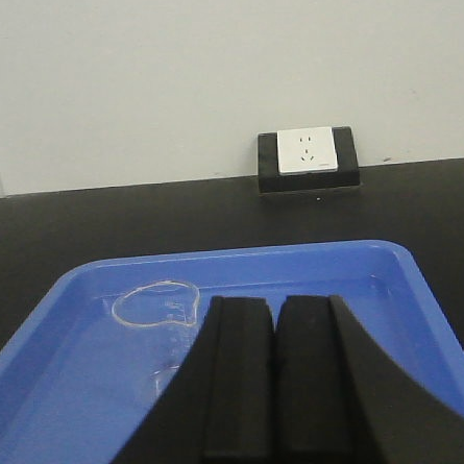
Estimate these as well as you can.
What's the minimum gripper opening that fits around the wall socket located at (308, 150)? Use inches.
~3.4 inches.
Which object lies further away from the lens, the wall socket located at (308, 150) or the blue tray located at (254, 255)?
The wall socket.
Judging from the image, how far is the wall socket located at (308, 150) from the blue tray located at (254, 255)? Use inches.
~12.0 inches.
